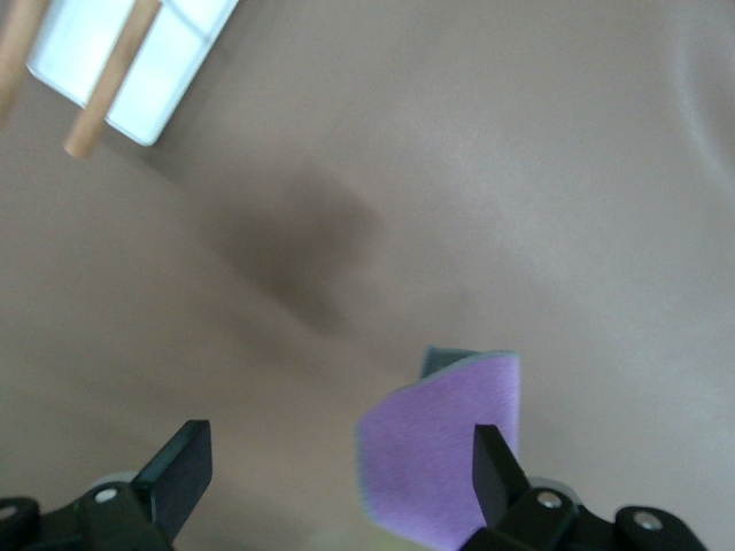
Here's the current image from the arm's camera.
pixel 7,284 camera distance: 0.439 meters
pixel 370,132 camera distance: 0.417 meters
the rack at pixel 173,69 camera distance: 0.366 meters
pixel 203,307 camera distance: 0.479 meters
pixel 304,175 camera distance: 0.428 meters
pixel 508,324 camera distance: 0.545 meters
